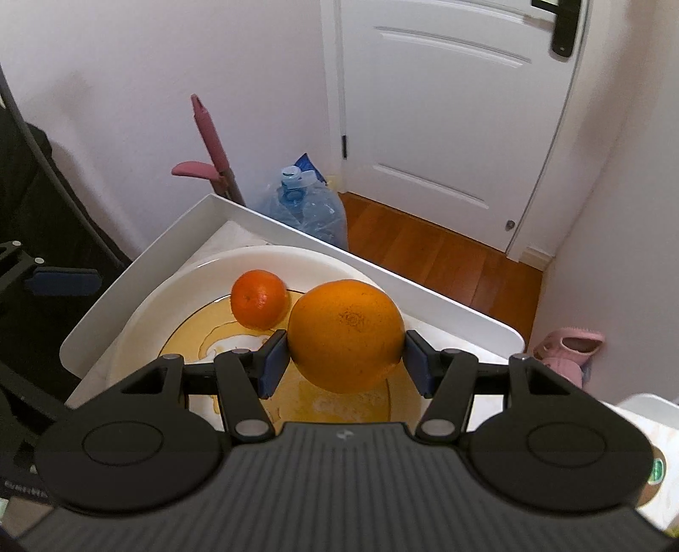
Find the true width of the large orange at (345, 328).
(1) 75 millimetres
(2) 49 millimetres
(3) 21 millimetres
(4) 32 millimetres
2
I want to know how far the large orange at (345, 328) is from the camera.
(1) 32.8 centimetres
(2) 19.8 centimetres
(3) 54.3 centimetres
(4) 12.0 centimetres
4
